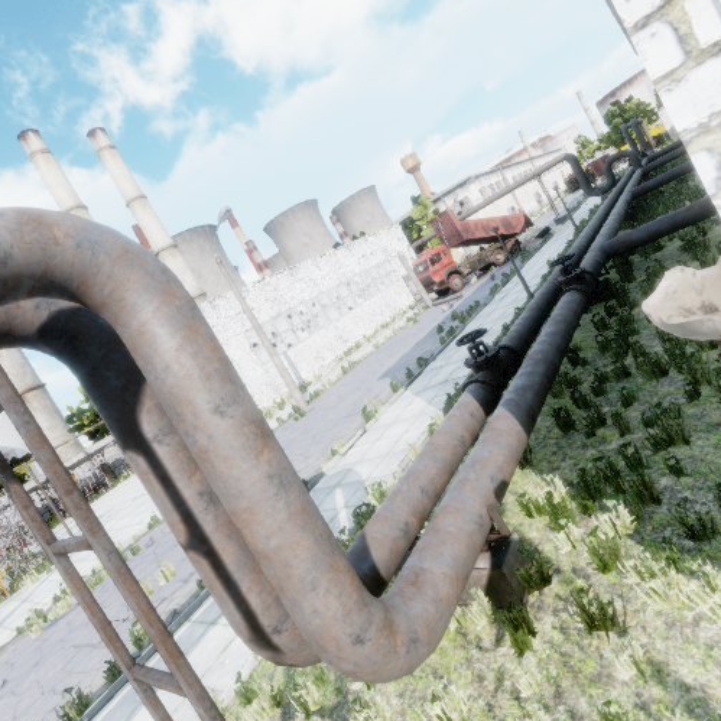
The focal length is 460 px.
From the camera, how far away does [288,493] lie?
343 centimetres

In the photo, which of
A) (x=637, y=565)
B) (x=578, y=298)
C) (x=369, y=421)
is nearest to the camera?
(x=637, y=565)

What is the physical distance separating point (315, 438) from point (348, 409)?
6.74 ft

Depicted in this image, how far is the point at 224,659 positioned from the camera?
7.18 metres

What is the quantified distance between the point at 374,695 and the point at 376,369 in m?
18.4

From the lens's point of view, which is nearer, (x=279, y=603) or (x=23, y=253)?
(x=23, y=253)

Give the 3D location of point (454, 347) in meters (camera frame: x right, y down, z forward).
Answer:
(3.69, -0.57, 18.51)

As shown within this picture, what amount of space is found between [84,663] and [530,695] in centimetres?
948

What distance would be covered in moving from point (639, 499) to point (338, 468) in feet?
26.1

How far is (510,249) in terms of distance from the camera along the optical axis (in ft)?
120

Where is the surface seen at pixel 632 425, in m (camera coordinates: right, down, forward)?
(4.09, 0.96, 7.22)

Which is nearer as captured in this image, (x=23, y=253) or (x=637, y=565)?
(x=23, y=253)

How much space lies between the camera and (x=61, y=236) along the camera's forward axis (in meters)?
2.78

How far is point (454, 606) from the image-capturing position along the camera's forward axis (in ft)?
14.4

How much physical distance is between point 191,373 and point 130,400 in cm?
103

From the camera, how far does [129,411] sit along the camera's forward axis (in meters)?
3.84

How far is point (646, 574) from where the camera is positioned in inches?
184

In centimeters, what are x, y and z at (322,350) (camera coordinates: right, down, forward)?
(-284, -84, 3399)

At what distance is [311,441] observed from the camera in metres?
16.7

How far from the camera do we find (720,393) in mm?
6405

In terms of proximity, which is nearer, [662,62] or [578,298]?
[662,62]

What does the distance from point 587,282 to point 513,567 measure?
8695mm

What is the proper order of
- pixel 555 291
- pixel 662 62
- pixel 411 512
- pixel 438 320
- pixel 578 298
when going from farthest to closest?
pixel 438 320 → pixel 555 291 → pixel 578 298 → pixel 411 512 → pixel 662 62
